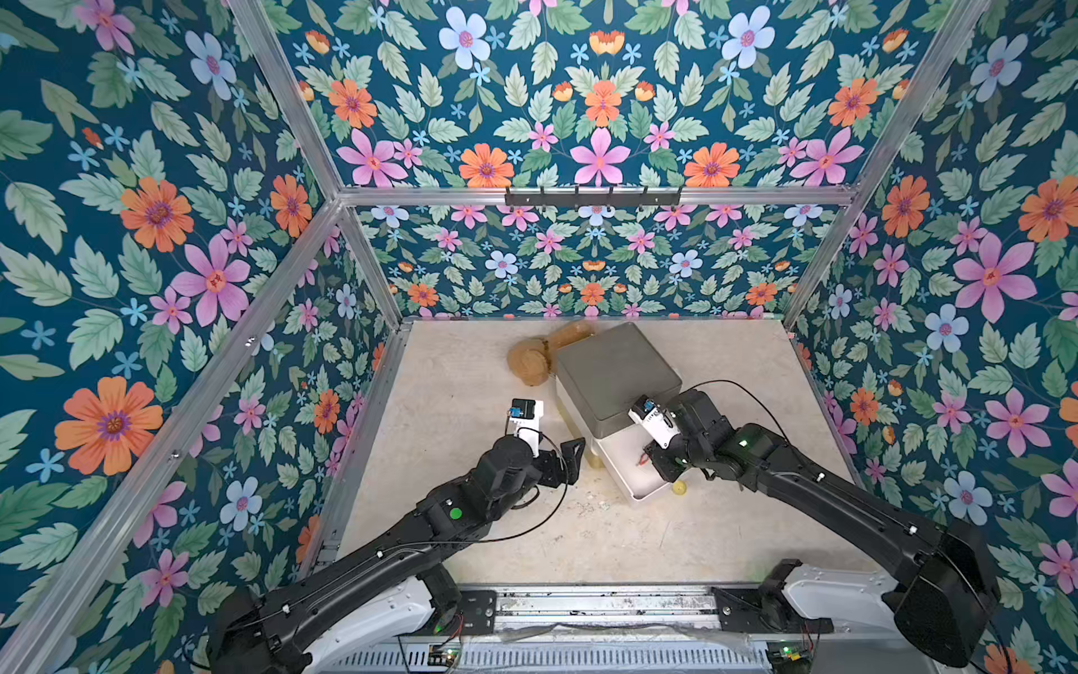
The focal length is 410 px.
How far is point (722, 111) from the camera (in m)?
0.825
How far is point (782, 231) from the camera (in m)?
1.049
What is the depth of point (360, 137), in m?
0.865
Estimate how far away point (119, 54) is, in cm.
52.1
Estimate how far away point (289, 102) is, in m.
0.789
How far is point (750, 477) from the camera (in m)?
0.553
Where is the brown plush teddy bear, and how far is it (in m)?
(533, 359), 0.993 m
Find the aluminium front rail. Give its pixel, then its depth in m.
(552, 629), 0.736 m
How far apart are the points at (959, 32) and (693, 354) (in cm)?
78.1
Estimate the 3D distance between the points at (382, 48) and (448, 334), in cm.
66.8
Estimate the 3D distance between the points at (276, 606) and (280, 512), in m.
0.457
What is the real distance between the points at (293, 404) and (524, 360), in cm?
48.9
